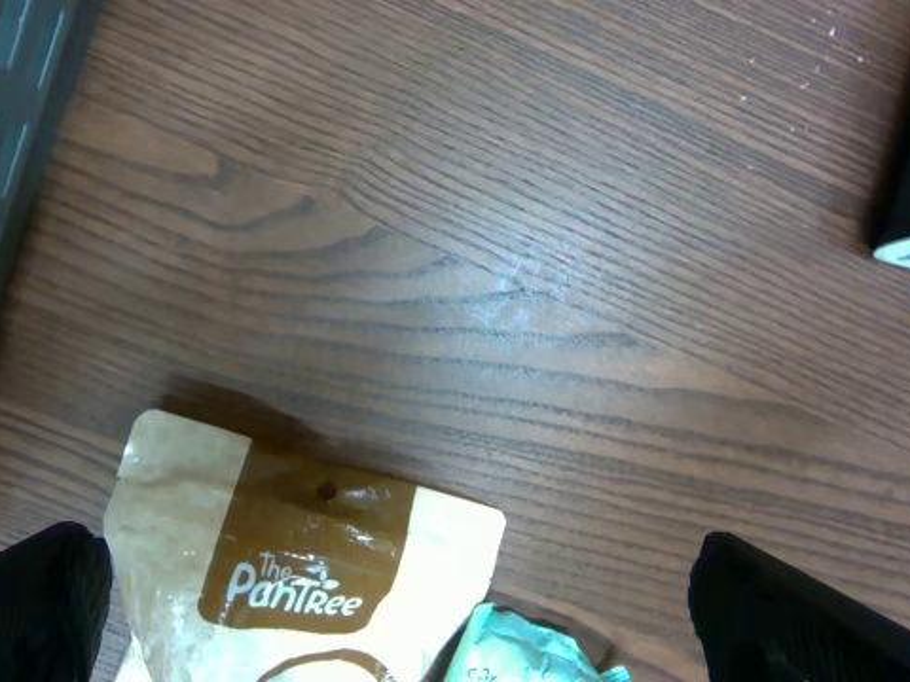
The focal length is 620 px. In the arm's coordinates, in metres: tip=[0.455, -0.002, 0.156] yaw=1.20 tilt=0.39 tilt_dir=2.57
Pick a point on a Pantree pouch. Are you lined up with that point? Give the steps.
Pantree pouch: at (304, 565)
Where the gripper would land: (360, 392)
Offset right in the picture ≈ -0.022 m
Offset up in the picture ≈ -0.060 m
Picture right, in the arm's axes = (cos(yaw), sin(yaw)) = (cos(1.20), sin(1.20)) = (0.362, 0.932)
Picture up, in the arm's axes = (-sin(yaw), cos(yaw)) = (-0.932, 0.362)
Move = offset right * picture right + offset up * picture up = -0.022 * (0.362, 0.932) + (-0.060) * (-0.932, 0.362) = (0.048, -0.042) m
Target = tip + move = (0.455, -0.002) + (0.048, -0.042) = (0.503, -0.044) m
Distance to move = sqrt(0.048^2 + (-0.042)^2) = 0.064 m
Lined up (within 0.02 m)? 0.064 >= 0.02, so no
